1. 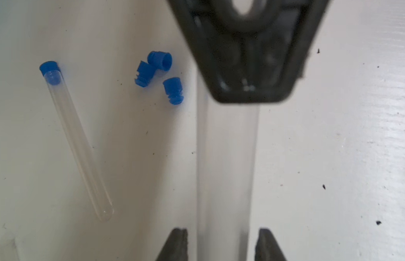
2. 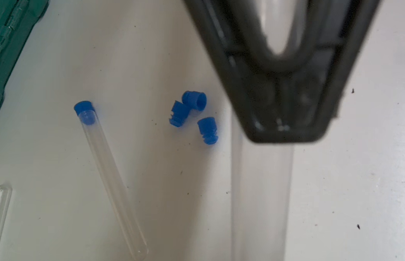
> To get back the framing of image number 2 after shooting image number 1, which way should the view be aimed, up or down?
up
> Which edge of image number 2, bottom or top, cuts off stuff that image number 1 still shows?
bottom
